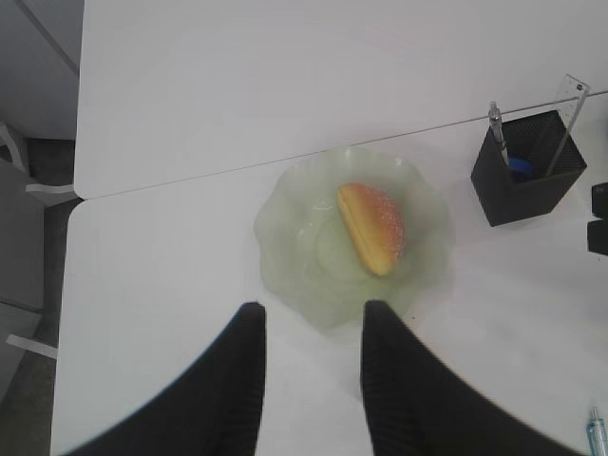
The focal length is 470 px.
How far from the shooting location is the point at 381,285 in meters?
0.538

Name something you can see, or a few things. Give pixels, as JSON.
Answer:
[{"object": "clear ruler", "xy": [569, 122]}]

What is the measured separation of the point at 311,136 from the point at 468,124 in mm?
210

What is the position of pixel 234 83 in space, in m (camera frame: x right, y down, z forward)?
(-0.110, -0.197, 0.712)

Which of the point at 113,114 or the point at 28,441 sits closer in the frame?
the point at 113,114

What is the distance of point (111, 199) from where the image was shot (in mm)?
659

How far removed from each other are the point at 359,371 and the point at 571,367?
216 mm

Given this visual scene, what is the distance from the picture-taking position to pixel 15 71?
1170 mm

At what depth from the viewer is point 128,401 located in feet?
1.768

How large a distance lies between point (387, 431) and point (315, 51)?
0.685 m

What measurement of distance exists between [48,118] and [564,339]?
141.0 cm

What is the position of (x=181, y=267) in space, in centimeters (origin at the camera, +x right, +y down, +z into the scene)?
(-15.9, 7.1, 59.8)

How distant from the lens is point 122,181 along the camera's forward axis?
669 mm

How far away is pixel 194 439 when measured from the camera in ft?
0.211

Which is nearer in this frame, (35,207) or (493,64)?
(493,64)

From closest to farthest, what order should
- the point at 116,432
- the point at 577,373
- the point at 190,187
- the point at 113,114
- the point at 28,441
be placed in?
1. the point at 116,432
2. the point at 577,373
3. the point at 190,187
4. the point at 113,114
5. the point at 28,441

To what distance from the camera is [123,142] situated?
0.697m

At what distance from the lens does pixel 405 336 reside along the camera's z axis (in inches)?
3.87
